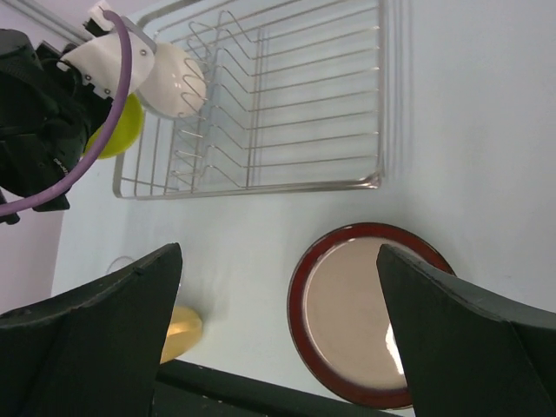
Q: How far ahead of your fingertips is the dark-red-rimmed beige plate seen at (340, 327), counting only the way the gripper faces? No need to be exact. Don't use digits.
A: six centimetres
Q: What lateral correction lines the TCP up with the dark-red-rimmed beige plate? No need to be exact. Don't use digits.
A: right eight centimetres
